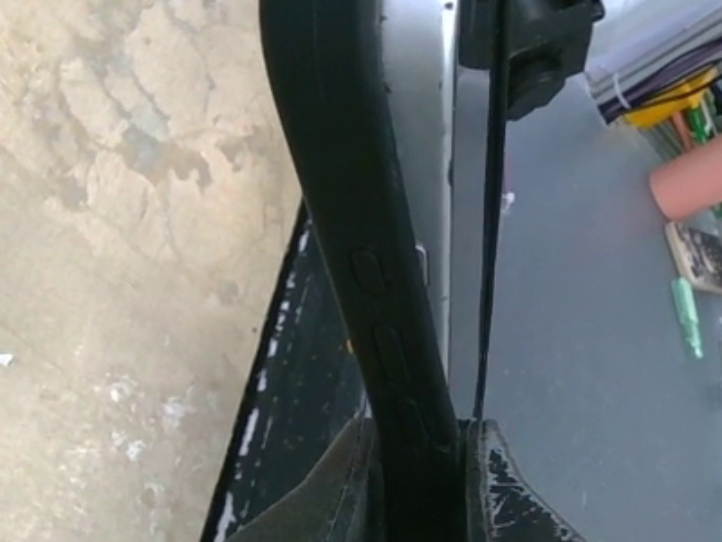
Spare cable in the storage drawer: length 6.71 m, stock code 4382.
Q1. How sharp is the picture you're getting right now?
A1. It is somewhat soft and grainy, with little fine detail.

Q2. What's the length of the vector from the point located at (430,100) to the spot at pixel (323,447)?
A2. The point located at (430,100) and the spot at pixel (323,447) sit about 317mm from each other.

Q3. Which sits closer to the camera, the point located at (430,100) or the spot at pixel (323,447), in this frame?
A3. Checking the point located at (430,100) against the spot at pixel (323,447), the one with less depth is the point located at (430,100).

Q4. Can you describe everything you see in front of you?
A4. A long, dark, curved object with raised oval outlines runs down the middle of my view, ending between my worn black gripper fingers. To the left is a blotchy beige floor, and to the right is a grey surface with a pinkish cylinder, a small green item and a pale-edged rectangular device near the edge. Some dark cables and a bit of yellow show at the top right.

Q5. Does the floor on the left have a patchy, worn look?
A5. Yes, it is blotchy and uneven in colour.

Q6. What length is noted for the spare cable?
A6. 6.71 m

